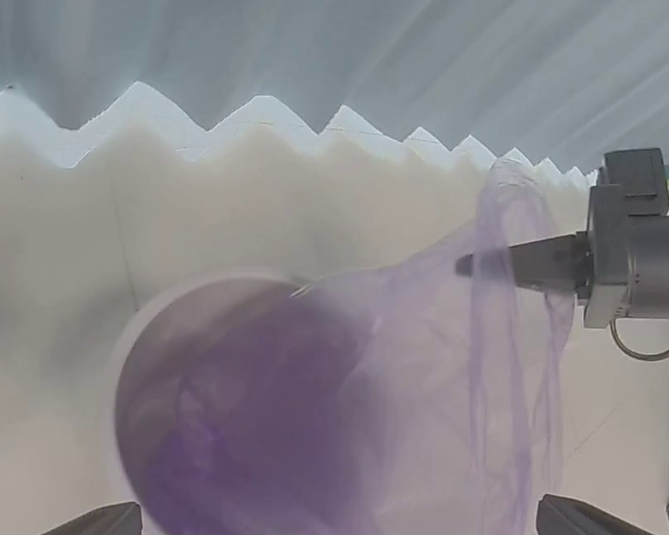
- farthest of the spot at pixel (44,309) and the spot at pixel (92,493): the spot at pixel (44,309)
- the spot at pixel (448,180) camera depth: 0.998 meters
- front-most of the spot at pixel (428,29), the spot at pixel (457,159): the spot at pixel (428,29)
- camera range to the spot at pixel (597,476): 0.811 meters
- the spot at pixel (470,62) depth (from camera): 0.757 meters
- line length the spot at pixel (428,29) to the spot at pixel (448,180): 0.400 meters
